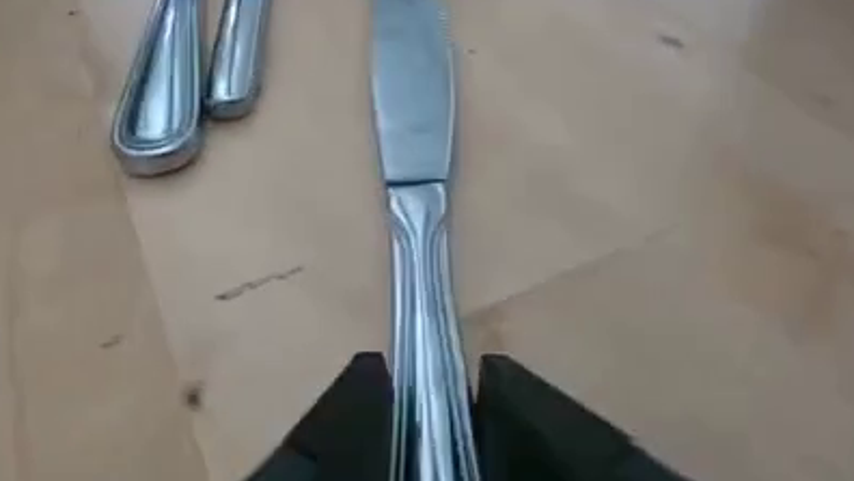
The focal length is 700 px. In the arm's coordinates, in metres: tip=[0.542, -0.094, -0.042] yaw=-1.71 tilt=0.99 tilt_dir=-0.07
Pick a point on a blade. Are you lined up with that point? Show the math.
Blade: at (415, 70)
Going straight down, the gripper lands at: (439, 387)
Offset right in the picture: about 0.000 m
Offset up in the picture: about 0.090 m
Picture right, in the arm's axes = (cos(yaw), sin(yaw)) = (cos(-1.71), sin(-1.71)) = (-0.139, -0.990)
Picture up, in the arm's axes = (-sin(yaw), cos(yaw)) = (0.990, -0.139)
Move = offset right * picture right + offset up * picture up = 0.000 * (-0.139, -0.990) + 0.090 * (0.990, -0.139) = (0.089, -0.013) m
New position = tip + move = (0.542, -0.094) + (0.089, -0.013) = (0.631, -0.107) m
Length of the move = sqrt(0.089^2 + (-0.013)^2) = 0.090 m
Lined up (within 0.02 m)? 0.090 >= 0.02, so no
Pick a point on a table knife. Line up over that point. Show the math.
Table knife: at (236, 61)
Going straight down, the gripper lands at: (439, 387)
Offset right in the picture: about -0.047 m
Offset up in the picture: about 0.098 m
Picture right, in the arm's axes = (cos(yaw), sin(yaw)) = (cos(-1.71), sin(-1.71)) = (-0.139, -0.990)
Picture up, in the arm's axes = (-sin(yaw), cos(yaw)) = (0.990, -0.139)
Move = offset right * picture right + offset up * picture up = -0.047 * (-0.139, -0.990) + 0.098 * (0.990, -0.139) = (0.104, 0.033) m
New position = tip + move = (0.542, -0.094) + (0.104, 0.033) = (0.646, -0.061) m
Length of the move = sqrt(0.104^2 + 0.033^2) = 0.109 m
Already lined up (within 0.02 m)? 0.109 >= 0.02, so no
